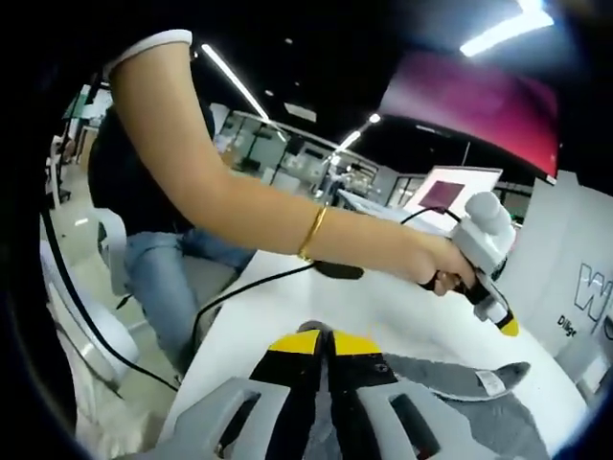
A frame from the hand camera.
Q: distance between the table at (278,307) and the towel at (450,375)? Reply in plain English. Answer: I'd say 23.2 cm.
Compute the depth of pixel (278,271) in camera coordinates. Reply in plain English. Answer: It's about 27.6 cm away.
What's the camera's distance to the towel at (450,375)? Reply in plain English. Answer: The depth is 16.9 cm.
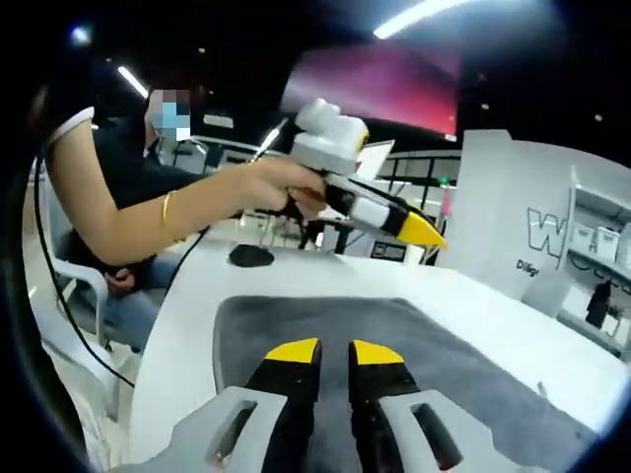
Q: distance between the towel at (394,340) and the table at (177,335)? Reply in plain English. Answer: I'd say 26.4 cm.
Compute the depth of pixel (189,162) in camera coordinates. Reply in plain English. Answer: It's about 417.9 cm away.
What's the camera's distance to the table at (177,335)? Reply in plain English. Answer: The depth is 15.8 cm.
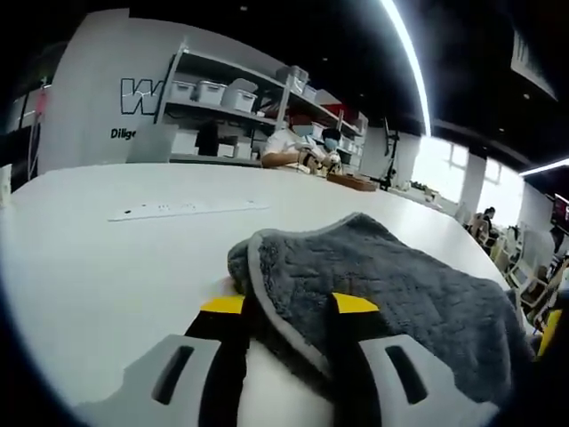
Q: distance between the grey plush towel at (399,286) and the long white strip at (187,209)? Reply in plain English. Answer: I'd say 28.9 cm.
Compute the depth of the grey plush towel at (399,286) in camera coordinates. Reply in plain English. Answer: It's about 13.6 cm away.
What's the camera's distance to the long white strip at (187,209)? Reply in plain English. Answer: The depth is 25.8 cm.
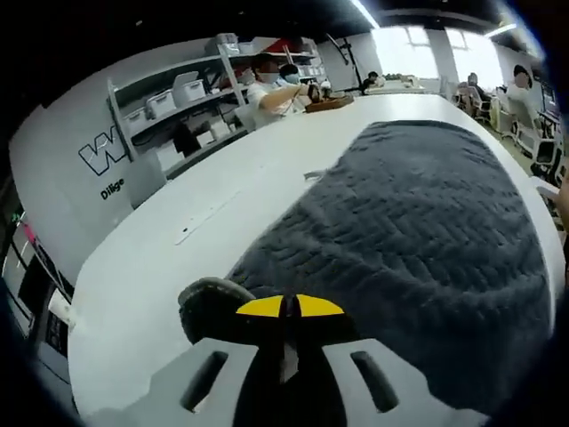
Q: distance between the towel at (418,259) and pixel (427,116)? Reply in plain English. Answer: I'd say 67.0 cm.
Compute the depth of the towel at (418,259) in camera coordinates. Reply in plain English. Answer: It's about 12.3 cm away.
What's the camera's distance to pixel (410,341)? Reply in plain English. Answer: The depth is 7.9 cm.
